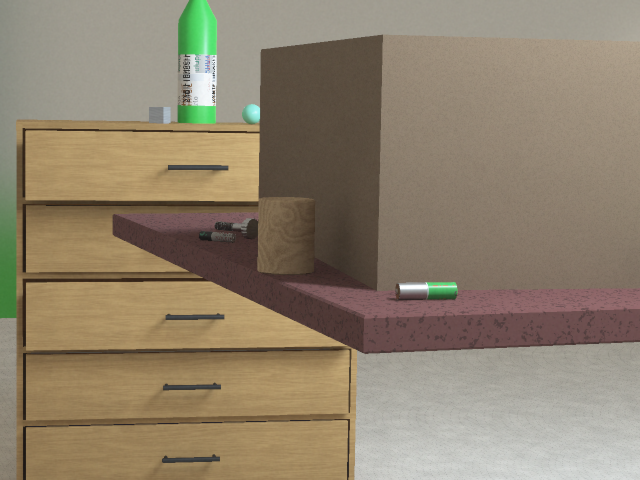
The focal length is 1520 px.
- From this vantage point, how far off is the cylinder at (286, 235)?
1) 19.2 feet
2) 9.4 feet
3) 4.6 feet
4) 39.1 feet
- 3
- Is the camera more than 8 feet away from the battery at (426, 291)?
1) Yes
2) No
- 2
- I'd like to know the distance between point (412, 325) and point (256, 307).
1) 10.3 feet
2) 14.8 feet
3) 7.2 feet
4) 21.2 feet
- 3
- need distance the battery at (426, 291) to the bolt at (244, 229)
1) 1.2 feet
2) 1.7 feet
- 2
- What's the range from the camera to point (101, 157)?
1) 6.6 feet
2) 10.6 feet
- 2
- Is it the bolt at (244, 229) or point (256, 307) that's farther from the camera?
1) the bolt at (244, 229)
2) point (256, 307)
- 2
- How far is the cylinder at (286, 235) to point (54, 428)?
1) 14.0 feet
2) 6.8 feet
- 2
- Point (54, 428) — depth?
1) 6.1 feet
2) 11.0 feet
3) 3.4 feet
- 2
